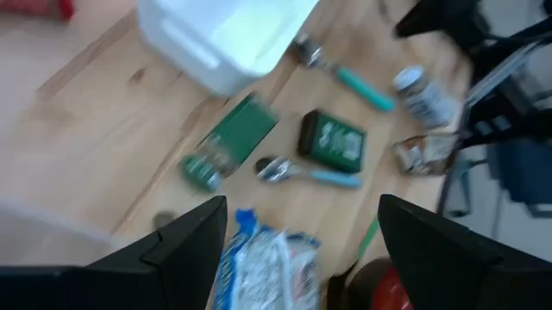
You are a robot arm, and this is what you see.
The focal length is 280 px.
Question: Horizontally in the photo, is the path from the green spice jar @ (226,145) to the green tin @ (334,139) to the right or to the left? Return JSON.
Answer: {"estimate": "right"}

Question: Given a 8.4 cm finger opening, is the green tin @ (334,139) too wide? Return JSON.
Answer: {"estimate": false}

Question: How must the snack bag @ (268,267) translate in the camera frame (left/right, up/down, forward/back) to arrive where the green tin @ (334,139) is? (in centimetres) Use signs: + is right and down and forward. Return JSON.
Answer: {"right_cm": 7.6, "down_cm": -11.8, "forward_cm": 9.3}

